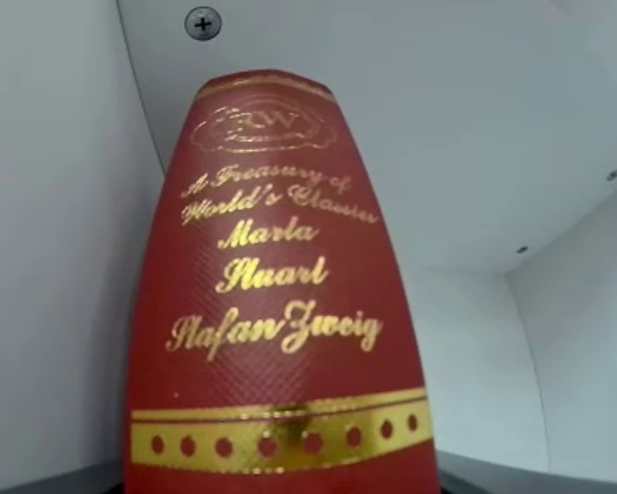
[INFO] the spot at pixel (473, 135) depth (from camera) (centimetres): 13.9
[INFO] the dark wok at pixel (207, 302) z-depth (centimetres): not in the image
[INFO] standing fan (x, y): can't see any standing fan
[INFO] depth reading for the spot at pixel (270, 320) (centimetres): 5.2
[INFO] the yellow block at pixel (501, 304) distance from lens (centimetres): not found
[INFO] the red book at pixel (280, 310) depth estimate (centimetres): 5.3
